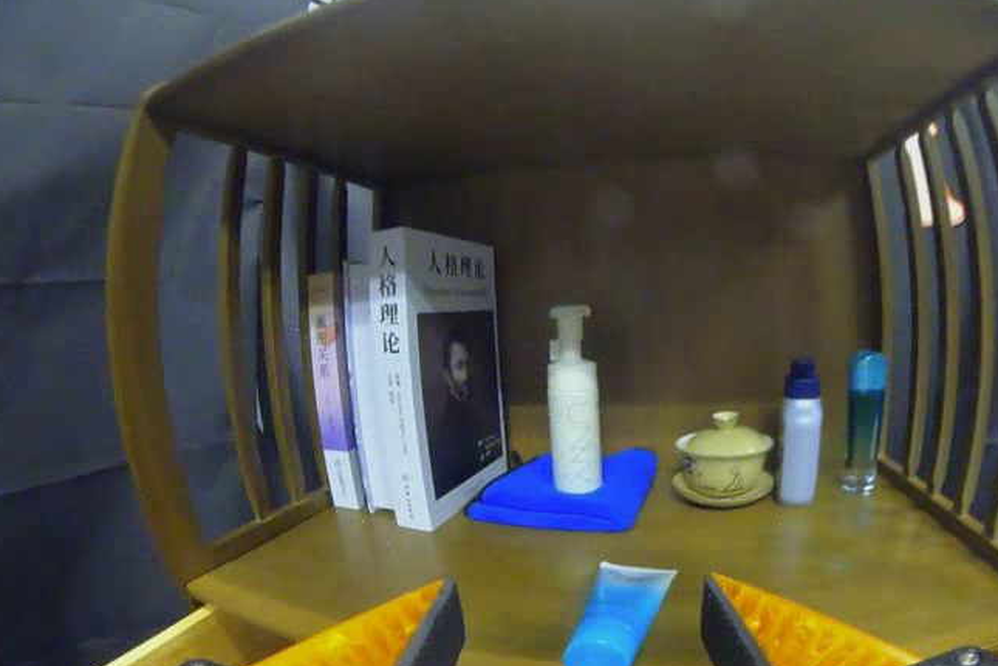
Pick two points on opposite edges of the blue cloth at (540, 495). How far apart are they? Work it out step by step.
True size: about 15.6 cm
Edge pixels: (473, 500), (649, 488)
Size in pixels = sqrt((649 - 473)^2 + (500 - 488)^2) = 176 px
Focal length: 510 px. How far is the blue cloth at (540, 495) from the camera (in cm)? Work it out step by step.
Distance = focal length * true size / size in pixels = 510 * 15.6 / 176 = 45.2 cm
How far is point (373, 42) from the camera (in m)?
0.217
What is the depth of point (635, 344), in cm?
53.3
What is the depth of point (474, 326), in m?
0.477
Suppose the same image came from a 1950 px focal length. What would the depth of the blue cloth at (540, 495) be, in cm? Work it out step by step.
Distance = focal length * true size / size in pixels = 1950 * 15.6 / 176 = 172.8 cm
